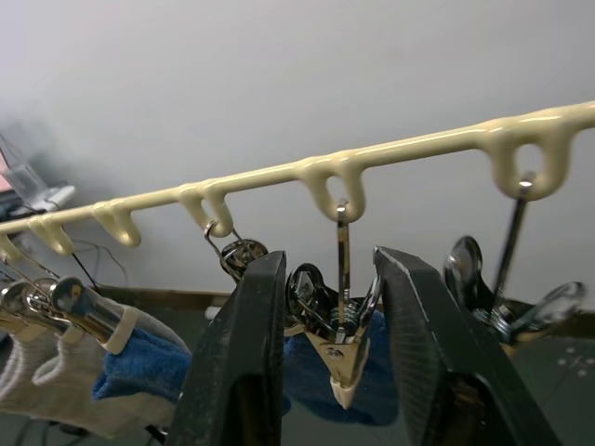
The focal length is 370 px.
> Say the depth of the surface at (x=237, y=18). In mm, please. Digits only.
685
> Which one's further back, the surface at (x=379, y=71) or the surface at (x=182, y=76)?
surface at (x=182, y=76)
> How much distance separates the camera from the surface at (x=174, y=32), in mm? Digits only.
736
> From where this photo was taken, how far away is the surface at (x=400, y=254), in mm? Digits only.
98
